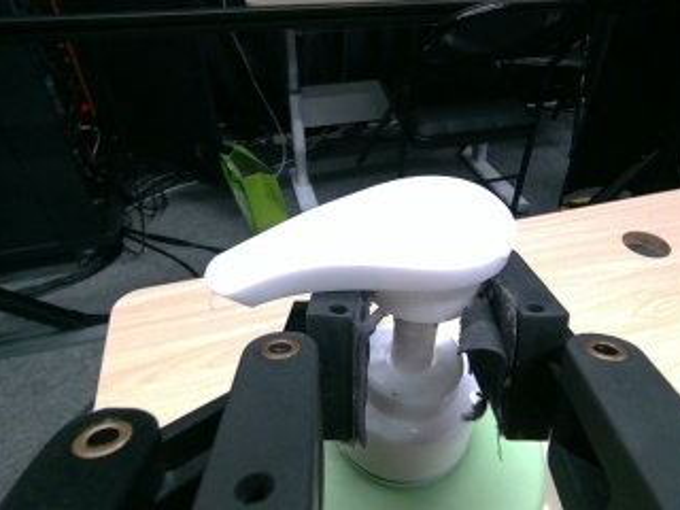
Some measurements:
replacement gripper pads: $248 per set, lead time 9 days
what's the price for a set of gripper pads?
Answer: $248 per set
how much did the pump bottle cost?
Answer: Can't tell, there's no price visible in the photo.
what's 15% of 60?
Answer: 9
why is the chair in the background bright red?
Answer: It isn't red, the chair in the background is black.
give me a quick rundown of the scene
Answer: A black gripper is around the neck of a light green bottle with a white pump top, next to a light wood tabletop. Behind it are a dark chair, a bright green bag on the floor, some loose cables and grey carpet.
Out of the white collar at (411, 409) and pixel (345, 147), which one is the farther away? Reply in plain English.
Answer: The more distant is pixel (345, 147).
